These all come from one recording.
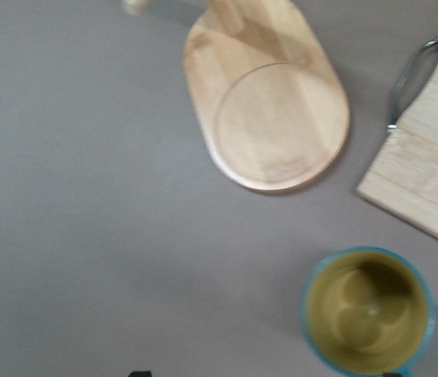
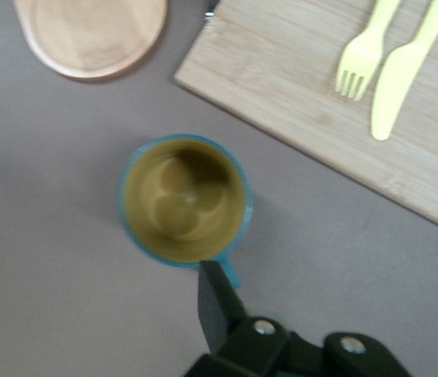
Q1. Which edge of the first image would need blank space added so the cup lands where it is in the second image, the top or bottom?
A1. Bottom

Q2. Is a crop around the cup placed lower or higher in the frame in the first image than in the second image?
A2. Lower

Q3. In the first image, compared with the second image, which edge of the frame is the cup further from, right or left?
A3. Left

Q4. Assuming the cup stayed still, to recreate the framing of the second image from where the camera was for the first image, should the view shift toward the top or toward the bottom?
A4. Toward the bottom

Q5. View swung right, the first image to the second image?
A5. Yes

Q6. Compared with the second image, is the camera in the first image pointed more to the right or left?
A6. Left

